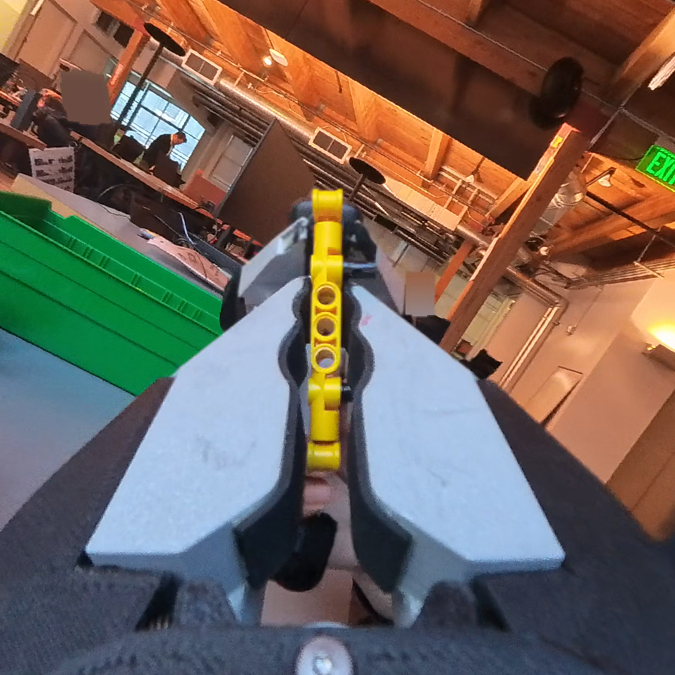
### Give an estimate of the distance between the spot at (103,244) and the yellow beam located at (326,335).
61.5 centimetres

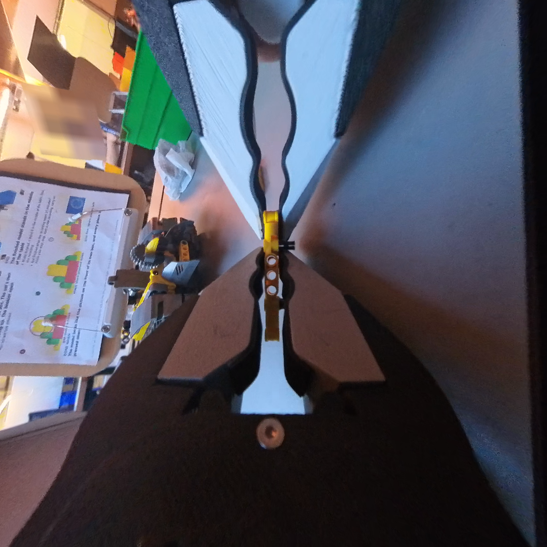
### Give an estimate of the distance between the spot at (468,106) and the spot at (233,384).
13.5 centimetres

